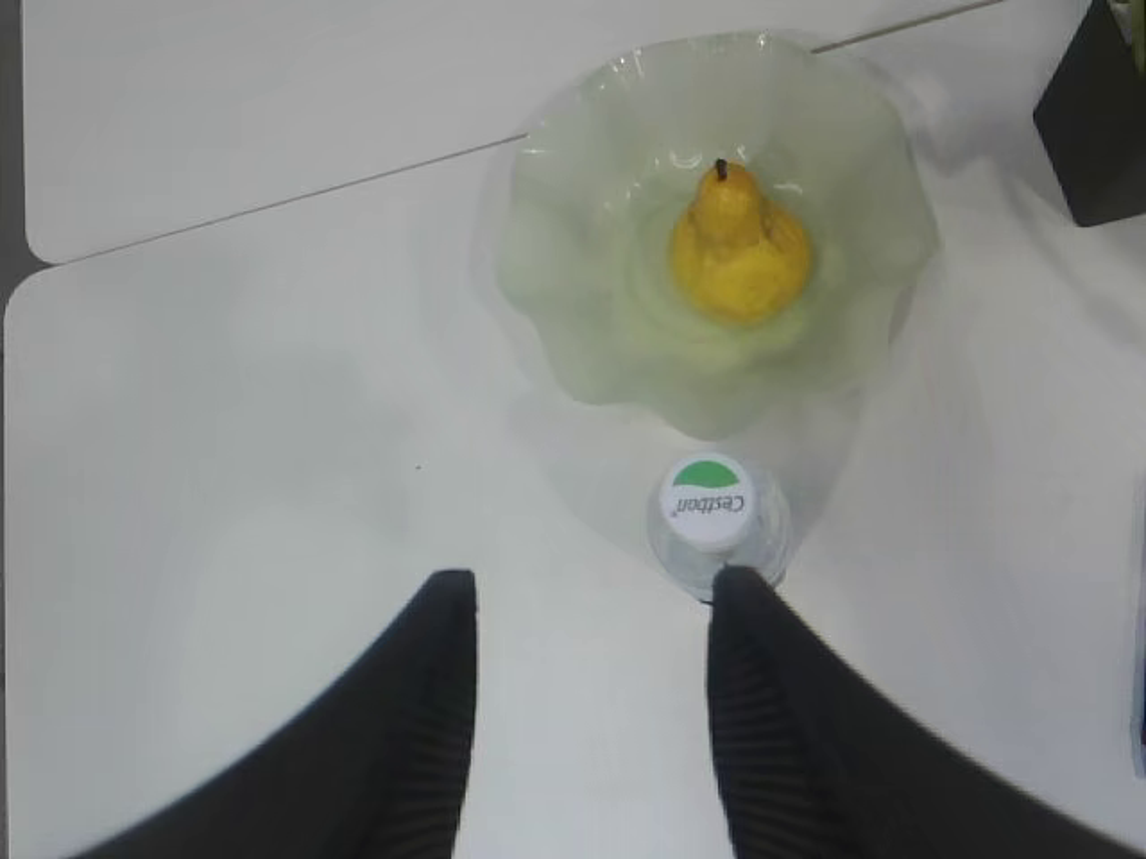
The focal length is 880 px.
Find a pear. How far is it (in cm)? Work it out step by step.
Position in the image: (738, 249)
Opposite edges: (689, 205), (787, 307)
Apparent size = √((787 - 689)² + (307 - 205)²) = 141 px
Physical size ≈ 7.4 cm
Depth = focal length × physical size / apparent size = 880 × 7.4 / 141 = 46.2 cm
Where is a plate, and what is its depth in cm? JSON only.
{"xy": [573, 305], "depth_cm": 47.7}
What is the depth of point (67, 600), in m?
0.524
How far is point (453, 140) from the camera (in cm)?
55.4
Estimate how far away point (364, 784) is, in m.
0.070
